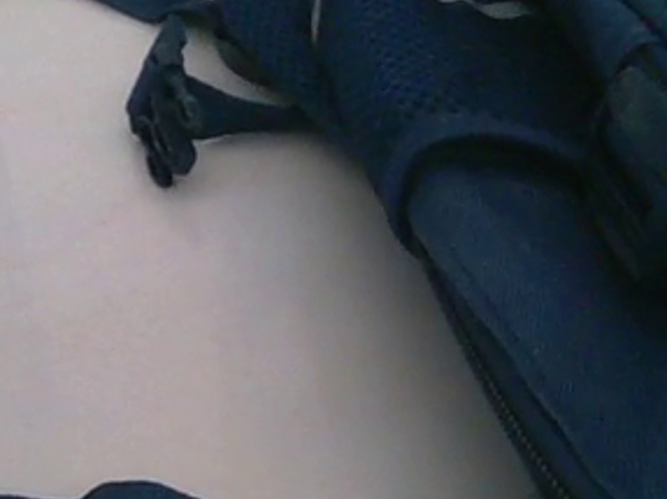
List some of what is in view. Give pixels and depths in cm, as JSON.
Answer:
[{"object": "buckle", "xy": [161, 119], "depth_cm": 25.6}]

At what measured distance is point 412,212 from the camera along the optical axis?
0.638 feet

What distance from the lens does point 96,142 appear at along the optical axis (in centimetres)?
27.0

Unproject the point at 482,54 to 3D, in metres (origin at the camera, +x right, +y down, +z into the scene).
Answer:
(0.033, -0.044, 0.217)

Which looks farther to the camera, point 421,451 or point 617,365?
point 421,451

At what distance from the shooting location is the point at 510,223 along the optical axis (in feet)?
0.59

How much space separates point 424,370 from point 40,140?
0.14 metres

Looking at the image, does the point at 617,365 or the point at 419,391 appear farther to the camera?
the point at 419,391

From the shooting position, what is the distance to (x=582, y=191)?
188mm

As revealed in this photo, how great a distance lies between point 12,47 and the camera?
0.31 metres

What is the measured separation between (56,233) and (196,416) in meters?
0.07

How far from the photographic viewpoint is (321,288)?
233 mm

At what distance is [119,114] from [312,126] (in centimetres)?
6.0

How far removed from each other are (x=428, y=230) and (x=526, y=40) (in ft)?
0.22

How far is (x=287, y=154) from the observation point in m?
0.27

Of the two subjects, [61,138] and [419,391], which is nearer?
[419,391]

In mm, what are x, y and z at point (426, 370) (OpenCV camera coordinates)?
(21, 28, 216)

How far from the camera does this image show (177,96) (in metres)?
0.26
